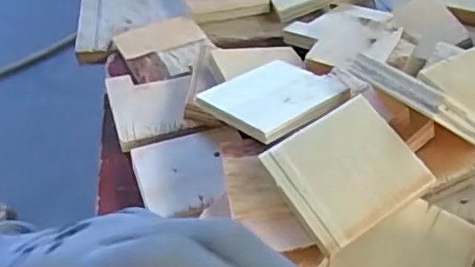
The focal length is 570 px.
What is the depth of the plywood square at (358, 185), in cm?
39.2
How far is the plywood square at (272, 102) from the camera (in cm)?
46.0
